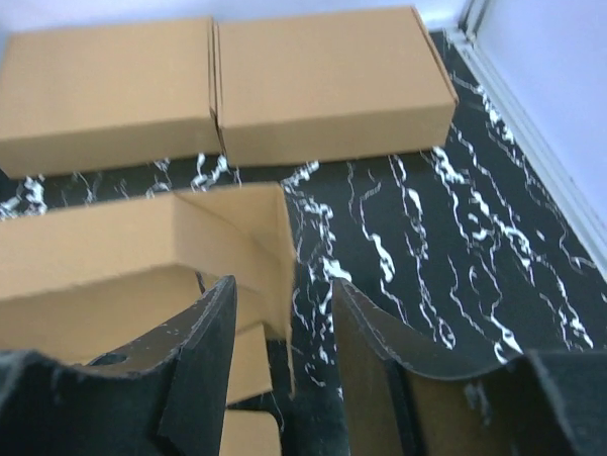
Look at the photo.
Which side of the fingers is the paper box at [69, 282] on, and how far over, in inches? 4.4in to the left
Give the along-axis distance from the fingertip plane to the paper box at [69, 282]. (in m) 0.032m
